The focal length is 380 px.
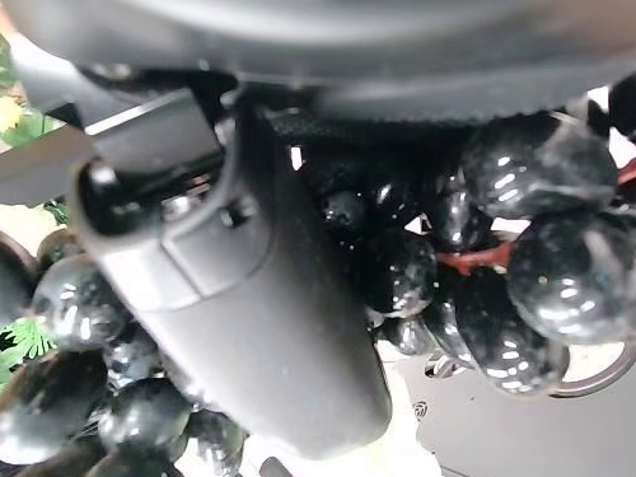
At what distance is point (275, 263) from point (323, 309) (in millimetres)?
17

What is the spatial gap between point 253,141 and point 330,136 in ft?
0.083

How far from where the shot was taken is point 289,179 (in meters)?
0.068

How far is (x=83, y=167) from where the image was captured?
0.207 feet

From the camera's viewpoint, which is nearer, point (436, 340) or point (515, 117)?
point (515, 117)

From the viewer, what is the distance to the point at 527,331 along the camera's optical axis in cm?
7.6

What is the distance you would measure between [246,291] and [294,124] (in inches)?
1.29

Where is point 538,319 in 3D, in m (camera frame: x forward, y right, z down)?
(0.069, 0.041, 0.015)

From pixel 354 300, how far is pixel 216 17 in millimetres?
61

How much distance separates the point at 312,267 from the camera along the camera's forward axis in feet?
0.235

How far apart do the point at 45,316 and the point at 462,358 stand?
3.84 inches

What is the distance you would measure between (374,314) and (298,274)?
0.037 metres

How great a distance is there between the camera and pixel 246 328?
0.067 metres

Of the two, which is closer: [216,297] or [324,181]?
[216,297]

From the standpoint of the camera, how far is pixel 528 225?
0.244ft

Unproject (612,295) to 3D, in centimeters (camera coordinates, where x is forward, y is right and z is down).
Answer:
(6.3, 5.0, 1.0)

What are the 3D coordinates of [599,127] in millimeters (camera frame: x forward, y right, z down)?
(79, 59, -23)

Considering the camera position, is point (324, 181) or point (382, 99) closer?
point (382, 99)

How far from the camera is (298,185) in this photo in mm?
72

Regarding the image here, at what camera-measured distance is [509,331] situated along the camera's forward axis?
0.078 m

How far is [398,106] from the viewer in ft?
0.203
